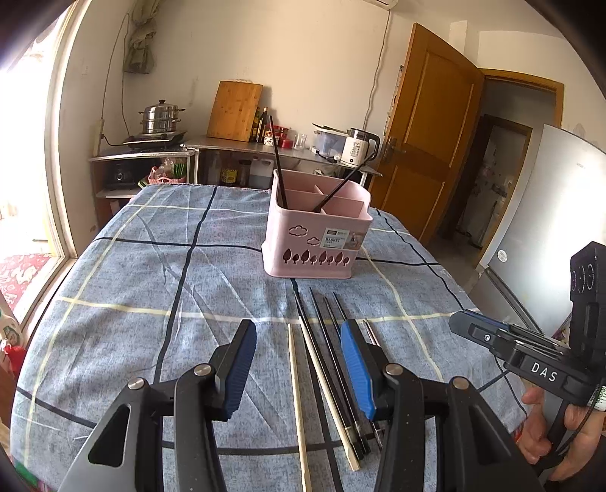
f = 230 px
Depth comparison between the point at (288, 441) and the point at (393, 96): which is farther?
Answer: Looks like the point at (393, 96).
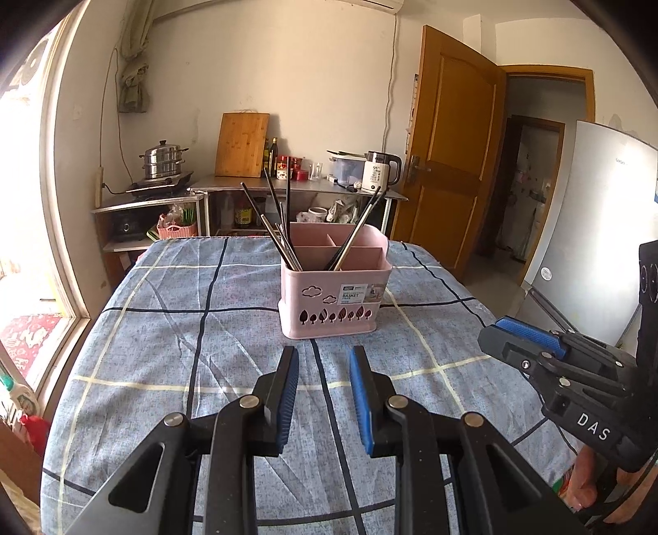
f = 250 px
Depth comparison between the point at (248, 369) and the point at (156, 280): which is farther?
Answer: Looks like the point at (156, 280).
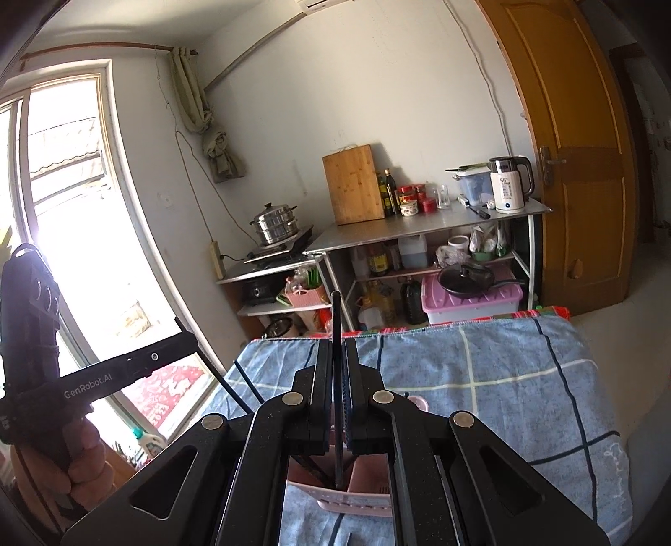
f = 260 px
Depth comparison between the point at (508, 146) and the point at (230, 191): which is farther?
Answer: Looks like the point at (230, 191).
